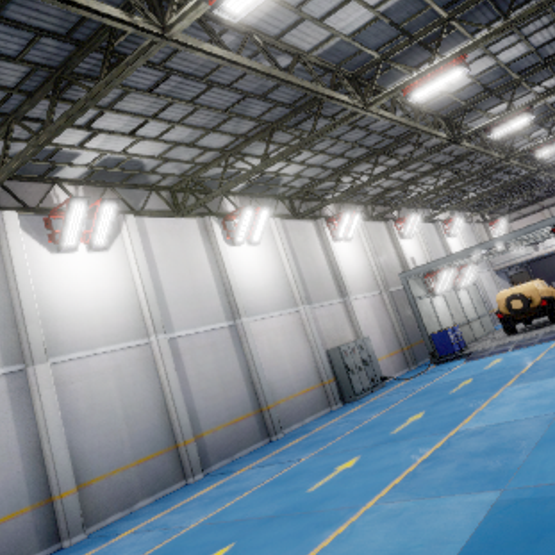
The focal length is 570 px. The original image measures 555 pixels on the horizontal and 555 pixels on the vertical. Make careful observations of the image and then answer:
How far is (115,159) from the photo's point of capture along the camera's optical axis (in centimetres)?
1602

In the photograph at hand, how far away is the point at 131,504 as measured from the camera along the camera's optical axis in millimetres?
14739

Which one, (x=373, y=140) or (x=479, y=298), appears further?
(x=479, y=298)

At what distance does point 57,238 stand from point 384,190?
20.0 metres

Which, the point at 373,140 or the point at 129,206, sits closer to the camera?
the point at 129,206

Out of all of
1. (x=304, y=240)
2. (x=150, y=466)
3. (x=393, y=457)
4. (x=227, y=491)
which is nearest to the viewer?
(x=393, y=457)

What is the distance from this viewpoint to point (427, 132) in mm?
19265

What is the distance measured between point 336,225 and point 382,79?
12.4 meters

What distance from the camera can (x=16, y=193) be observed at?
14.8 metres

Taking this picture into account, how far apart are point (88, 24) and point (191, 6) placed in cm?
239

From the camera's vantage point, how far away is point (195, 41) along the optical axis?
979 cm

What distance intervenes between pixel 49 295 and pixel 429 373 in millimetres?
16448

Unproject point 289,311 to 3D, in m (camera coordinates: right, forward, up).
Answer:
(0.42, 22.98, -1.21)

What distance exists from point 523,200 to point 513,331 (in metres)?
28.5

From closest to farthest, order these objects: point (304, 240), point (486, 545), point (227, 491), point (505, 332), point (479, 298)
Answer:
point (486, 545), point (227, 491), point (304, 240), point (505, 332), point (479, 298)

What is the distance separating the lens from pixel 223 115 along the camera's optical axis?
1548cm

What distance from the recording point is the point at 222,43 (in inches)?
416

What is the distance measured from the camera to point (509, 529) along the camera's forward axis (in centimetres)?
674

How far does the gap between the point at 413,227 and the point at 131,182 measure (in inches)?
839

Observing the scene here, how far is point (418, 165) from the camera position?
28.1 meters

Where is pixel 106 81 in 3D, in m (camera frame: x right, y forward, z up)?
(-3.19, 10.05, 3.66)

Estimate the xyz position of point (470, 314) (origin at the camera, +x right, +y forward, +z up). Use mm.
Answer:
(10687, 33293, -1876)

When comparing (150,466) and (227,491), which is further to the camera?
(150,466)
